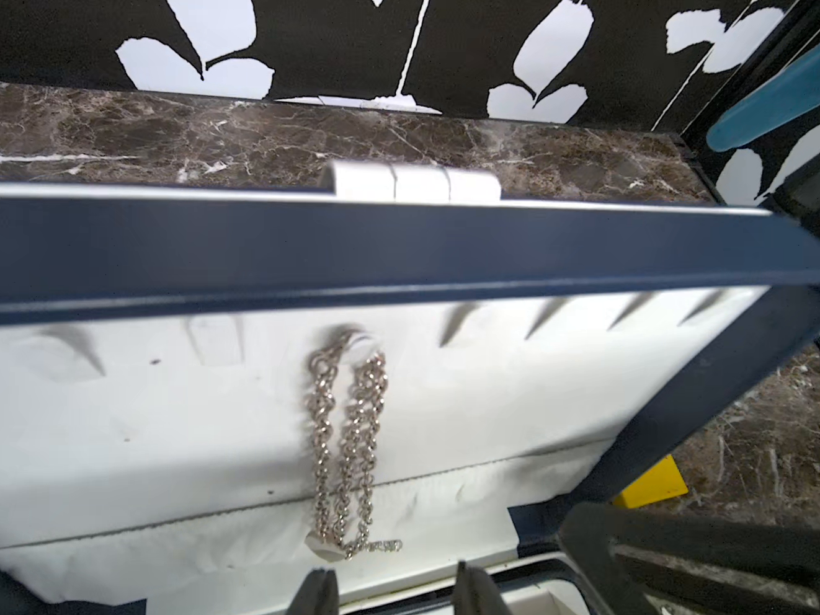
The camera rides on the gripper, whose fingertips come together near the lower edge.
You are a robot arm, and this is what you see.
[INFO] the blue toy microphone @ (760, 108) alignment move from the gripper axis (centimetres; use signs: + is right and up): [28, 10]
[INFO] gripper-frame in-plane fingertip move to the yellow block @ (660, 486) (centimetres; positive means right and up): [20, -14]
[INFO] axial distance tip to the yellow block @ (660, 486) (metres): 0.17
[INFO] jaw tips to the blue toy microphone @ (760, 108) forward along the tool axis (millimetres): 302
